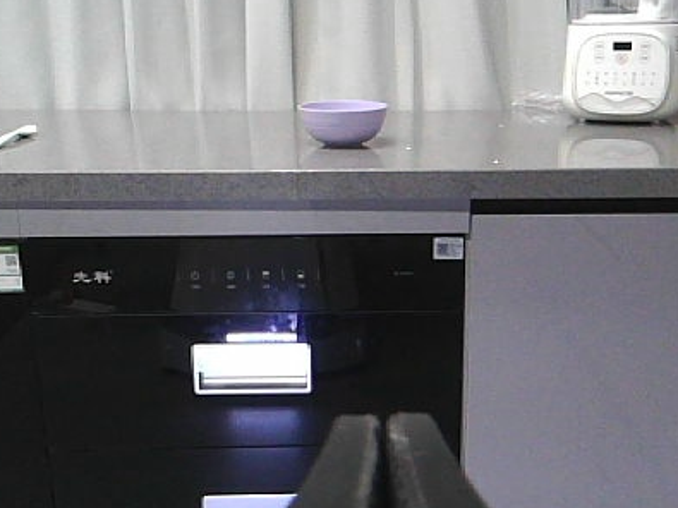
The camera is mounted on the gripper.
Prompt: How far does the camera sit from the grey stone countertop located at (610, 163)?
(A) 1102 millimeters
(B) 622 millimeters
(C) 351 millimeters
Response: A

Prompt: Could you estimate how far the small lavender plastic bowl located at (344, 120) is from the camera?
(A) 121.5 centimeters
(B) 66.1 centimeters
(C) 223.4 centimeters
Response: A

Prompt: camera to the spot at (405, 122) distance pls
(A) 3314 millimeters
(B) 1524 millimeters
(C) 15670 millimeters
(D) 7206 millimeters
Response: B

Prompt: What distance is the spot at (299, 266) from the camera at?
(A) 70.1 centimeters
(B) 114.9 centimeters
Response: B

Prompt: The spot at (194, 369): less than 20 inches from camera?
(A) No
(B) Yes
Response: A

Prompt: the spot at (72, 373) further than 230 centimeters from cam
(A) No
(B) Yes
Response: A

